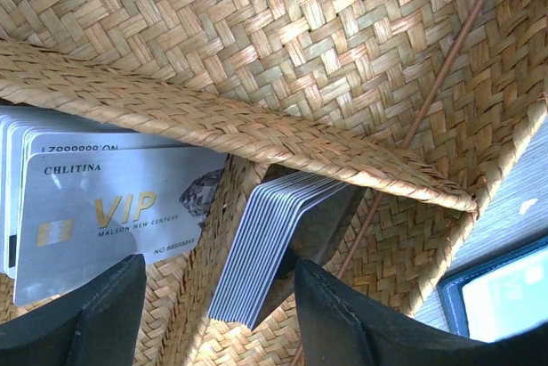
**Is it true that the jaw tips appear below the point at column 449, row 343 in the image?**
No.

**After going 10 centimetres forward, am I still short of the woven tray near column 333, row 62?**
no

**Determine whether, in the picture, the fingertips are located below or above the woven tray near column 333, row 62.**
In the picture, the fingertips are below the woven tray near column 333, row 62.

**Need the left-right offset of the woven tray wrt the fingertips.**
4.9 centimetres right to line up with the woven tray.

